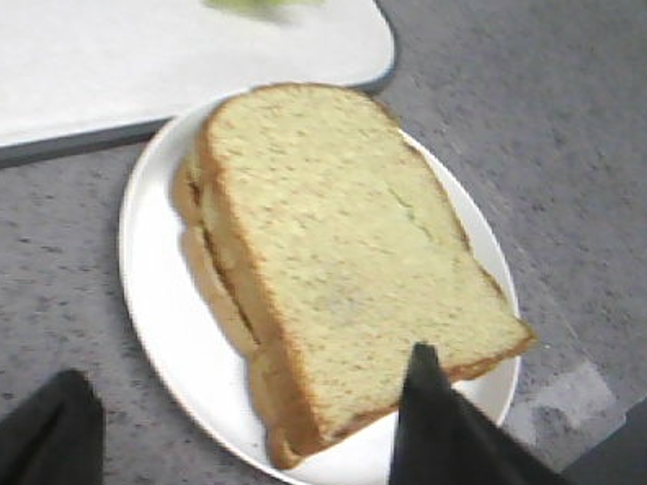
Operator: Need the closer of point (410, 255) and point (169, 389) to the camera.
Robot: point (169, 389)
Operator: What's the as-the-crow-flies distance from point (169, 389) to point (54, 409), in cm?
Robot: 16.9 cm
Operator: Is point (518, 422) in excess of 50 cm from the lens? (yes/no)
Robot: no
Operator: Next: point (97, 23) or point (567, 239), which is closer to the camera?
Robot: point (97, 23)
Operator: What's the z-distance of point (54, 409) from the camera, in cm?
Robot: 10.1 cm
Operator: From the camera, how far is point (410, 102), in cm?
Robot: 43.4 cm
Operator: Measure point (410, 255) to point (410, 102), straight line. Use cm.
Robot: 13.7 cm
